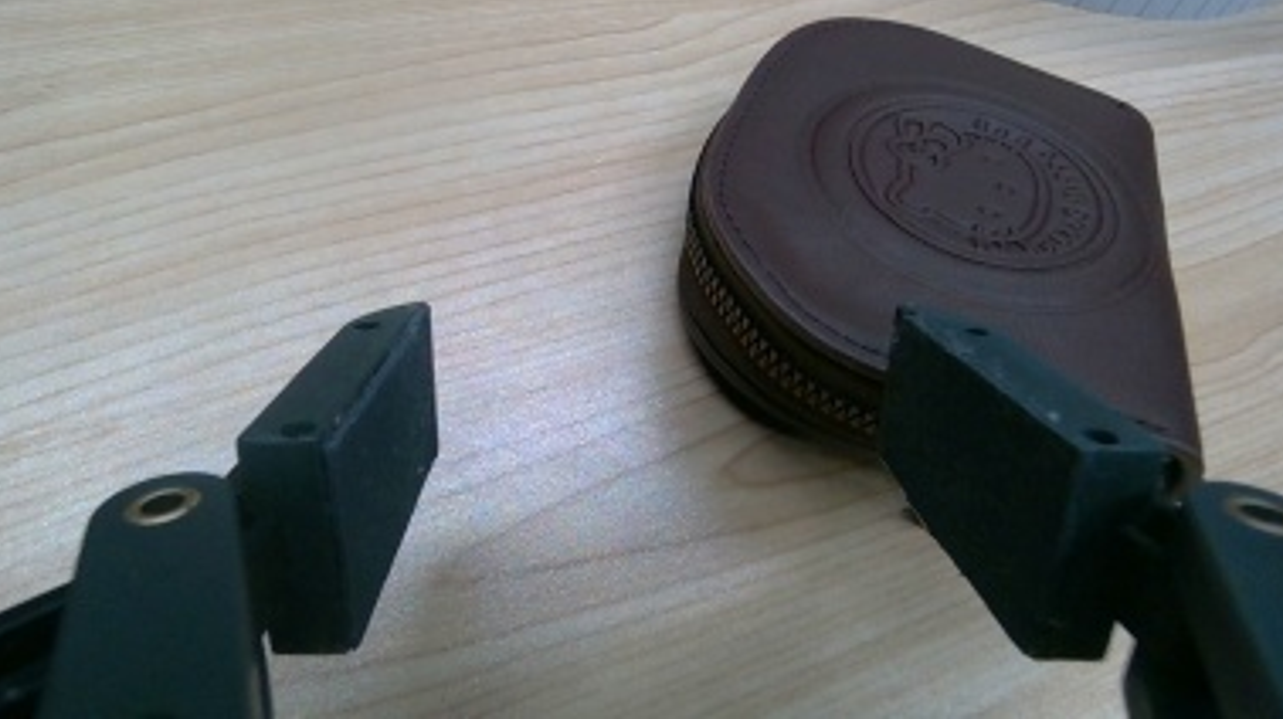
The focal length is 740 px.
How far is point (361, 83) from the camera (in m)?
0.183
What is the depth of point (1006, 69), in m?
0.164
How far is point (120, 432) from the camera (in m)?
0.125
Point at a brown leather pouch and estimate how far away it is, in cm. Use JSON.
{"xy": [928, 178], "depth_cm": 13.8}
